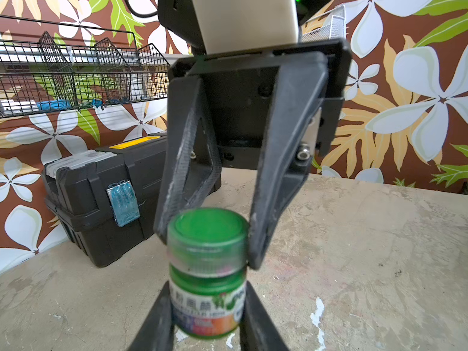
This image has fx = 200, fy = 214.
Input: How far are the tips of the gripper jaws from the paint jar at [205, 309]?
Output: About 2.8 centimetres.
